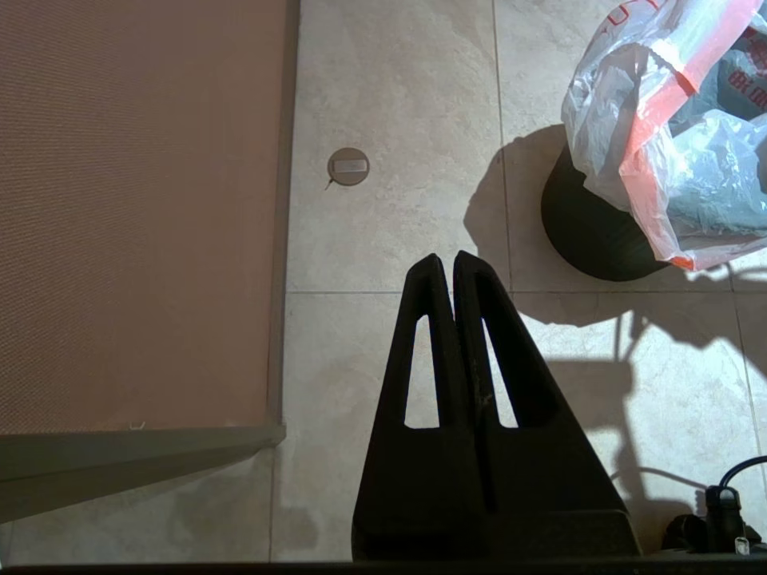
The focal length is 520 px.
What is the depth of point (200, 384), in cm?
42.4
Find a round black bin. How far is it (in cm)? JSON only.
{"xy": [598, 240], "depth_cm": 63.1}
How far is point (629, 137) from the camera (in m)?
0.401
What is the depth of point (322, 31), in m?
0.836
